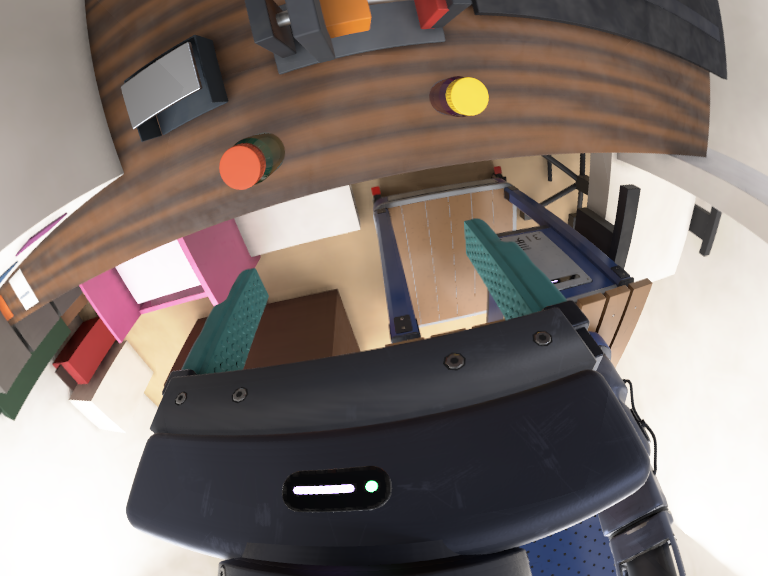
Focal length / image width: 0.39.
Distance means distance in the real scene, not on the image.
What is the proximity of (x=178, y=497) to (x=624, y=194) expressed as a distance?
788mm

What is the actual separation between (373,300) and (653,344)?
72.93 inches

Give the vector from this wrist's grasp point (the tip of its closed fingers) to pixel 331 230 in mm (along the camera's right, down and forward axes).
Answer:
(-192, -209, 977)

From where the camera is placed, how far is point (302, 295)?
1403 mm

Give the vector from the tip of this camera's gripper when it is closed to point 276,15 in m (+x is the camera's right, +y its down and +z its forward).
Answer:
(-0.097, -0.263, 0.045)

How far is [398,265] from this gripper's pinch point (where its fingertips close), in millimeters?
542

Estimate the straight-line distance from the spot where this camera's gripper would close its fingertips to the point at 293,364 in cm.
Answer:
9.1

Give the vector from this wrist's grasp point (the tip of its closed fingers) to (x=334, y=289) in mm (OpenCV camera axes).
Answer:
(-222, 22, 1242)

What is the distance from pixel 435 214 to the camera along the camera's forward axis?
41.20 inches

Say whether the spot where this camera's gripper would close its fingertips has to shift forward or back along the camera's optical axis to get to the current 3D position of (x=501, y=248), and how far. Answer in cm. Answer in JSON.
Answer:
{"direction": "back", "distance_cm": 3.8}

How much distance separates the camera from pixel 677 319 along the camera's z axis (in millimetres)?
1122

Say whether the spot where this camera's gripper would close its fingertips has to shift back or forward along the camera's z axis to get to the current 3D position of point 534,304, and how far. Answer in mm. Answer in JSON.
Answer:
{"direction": "back", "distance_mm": 66}

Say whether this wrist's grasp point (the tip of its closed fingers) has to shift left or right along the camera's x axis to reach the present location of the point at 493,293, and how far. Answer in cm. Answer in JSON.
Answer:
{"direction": "right", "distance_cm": 5.8}

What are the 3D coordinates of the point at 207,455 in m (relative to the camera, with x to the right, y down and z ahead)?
(-0.037, 0.035, 0.048)

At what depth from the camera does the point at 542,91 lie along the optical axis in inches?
12.86

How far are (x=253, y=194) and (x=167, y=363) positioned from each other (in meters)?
1.940

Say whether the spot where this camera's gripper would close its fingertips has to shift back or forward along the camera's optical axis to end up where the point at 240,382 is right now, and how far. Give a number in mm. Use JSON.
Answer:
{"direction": "back", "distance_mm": 86}

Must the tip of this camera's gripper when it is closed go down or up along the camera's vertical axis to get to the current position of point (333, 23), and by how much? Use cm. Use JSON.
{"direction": "up", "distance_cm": 21.6}

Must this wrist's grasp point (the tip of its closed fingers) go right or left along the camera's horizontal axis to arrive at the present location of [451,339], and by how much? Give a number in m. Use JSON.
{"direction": "right", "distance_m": 0.028}

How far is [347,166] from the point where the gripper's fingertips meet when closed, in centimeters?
28.3
